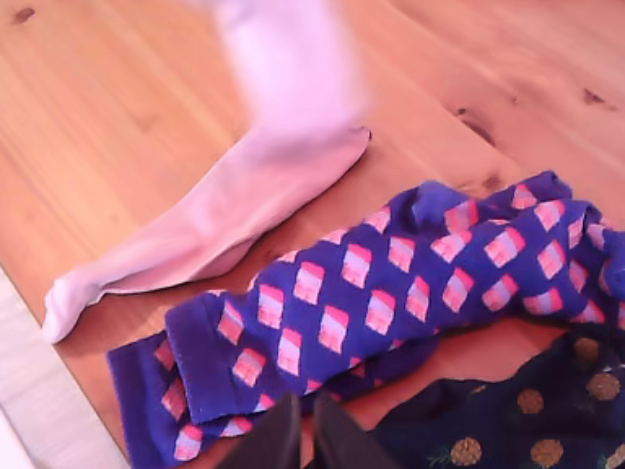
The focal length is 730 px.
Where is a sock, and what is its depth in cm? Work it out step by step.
Position in the image: (345, 313)
Edges: (115, 384), (606, 225)
Size in pixels = √((606 - 115)² + (384 - 225)²) = 516 px
Actual size ≈ 29.6 cm
Distance from the camera = focal length · actual size / size in pixels = 730 · 29.6 / 516 = 41.9 cm
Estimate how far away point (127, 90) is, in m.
0.565
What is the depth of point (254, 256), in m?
0.475
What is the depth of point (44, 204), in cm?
50.6
